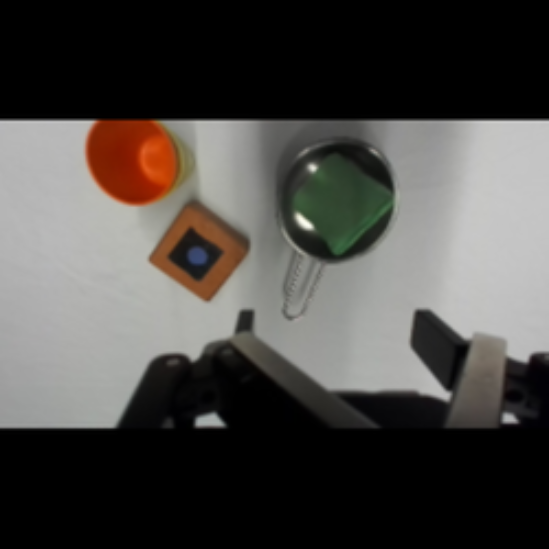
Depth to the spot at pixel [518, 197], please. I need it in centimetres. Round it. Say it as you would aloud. thirty-seven centimetres
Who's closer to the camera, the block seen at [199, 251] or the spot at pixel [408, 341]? the block seen at [199, 251]
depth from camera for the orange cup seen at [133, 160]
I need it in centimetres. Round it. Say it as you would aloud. thirty-three centimetres
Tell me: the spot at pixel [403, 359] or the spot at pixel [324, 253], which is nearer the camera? the spot at pixel [324, 253]
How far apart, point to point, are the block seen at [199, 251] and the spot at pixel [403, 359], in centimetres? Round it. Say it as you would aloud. thirty-four centimetres
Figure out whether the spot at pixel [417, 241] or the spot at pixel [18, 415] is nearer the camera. the spot at pixel [417, 241]
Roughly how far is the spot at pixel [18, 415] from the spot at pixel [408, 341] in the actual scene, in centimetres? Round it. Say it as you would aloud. sixty-three centimetres
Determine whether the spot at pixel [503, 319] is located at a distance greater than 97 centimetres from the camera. no
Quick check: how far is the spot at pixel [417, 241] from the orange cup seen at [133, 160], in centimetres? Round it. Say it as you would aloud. thirty-six centimetres
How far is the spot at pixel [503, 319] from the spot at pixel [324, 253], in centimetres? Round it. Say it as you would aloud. twenty-nine centimetres
